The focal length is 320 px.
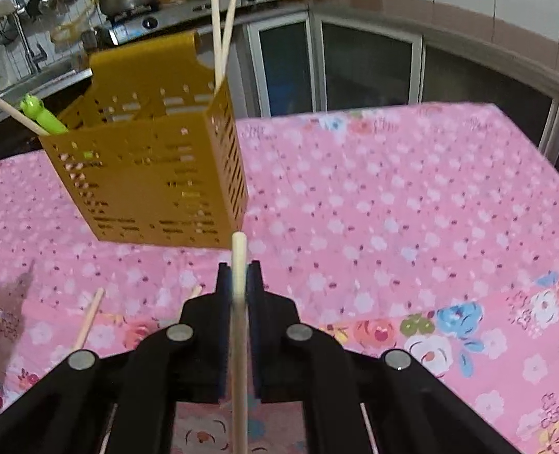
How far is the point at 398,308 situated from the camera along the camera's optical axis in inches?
8.86

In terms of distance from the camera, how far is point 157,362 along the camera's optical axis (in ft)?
0.215

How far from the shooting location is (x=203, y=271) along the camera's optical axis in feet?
0.856

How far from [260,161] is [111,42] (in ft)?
3.036

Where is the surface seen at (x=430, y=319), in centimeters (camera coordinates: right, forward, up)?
(11.5, 21.5, -7.1)

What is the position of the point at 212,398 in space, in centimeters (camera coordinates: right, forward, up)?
(-1.5, 6.8, -4.2)

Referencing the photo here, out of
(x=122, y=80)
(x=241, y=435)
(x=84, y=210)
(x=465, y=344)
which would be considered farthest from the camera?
(x=84, y=210)

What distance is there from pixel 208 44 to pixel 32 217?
3.225 feet

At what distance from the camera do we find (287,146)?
0.373 metres

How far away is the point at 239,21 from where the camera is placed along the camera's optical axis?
98.6cm

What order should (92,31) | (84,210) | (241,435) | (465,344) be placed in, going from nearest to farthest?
(241,435) → (465,344) → (84,210) → (92,31)

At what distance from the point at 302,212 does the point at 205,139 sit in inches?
5.12

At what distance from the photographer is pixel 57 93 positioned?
832 mm

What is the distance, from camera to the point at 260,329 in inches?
3.30

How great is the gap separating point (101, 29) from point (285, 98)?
866mm

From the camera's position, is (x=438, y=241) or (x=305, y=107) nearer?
(x=438, y=241)

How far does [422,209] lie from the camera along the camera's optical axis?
290mm

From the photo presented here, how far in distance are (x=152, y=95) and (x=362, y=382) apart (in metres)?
0.271

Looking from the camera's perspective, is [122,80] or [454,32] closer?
[122,80]

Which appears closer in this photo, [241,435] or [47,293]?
[241,435]

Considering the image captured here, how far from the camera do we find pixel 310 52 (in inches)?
49.34

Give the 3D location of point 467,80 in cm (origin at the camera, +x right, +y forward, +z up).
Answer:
(60.7, 79.7, 42.4)

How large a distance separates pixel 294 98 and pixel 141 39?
2.411 feet
